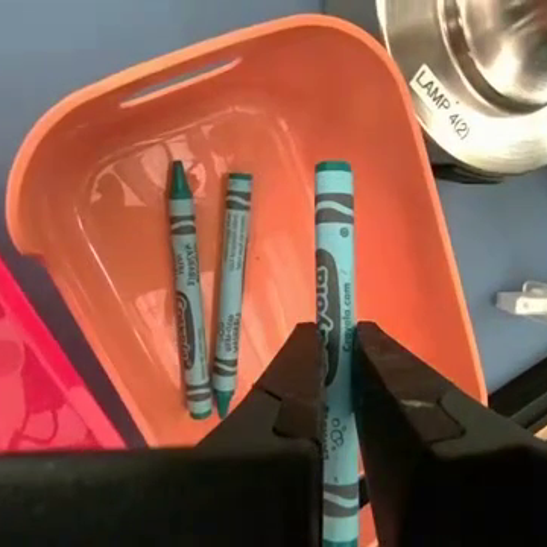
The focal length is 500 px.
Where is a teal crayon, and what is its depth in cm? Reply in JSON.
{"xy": [190, 327], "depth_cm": 17.4}
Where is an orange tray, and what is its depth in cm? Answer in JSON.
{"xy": [278, 98], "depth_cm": 16.6}
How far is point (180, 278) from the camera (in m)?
0.170
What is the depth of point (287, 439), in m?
0.061
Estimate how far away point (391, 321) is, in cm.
19.2
